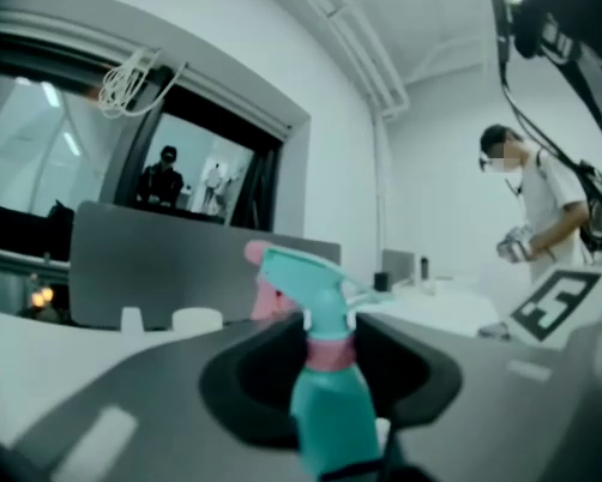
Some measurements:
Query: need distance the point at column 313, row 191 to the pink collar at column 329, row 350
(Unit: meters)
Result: 0.883
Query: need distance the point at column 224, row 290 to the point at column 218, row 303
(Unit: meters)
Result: 0.034
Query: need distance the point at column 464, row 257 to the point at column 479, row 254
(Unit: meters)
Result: 0.142
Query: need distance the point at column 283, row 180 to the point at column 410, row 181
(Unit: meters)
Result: 1.532
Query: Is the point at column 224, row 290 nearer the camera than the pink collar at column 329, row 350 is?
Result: no
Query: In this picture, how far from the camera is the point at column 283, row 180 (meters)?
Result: 1.015
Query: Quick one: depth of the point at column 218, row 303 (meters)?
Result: 0.411
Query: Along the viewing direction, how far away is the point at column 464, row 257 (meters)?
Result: 1.305
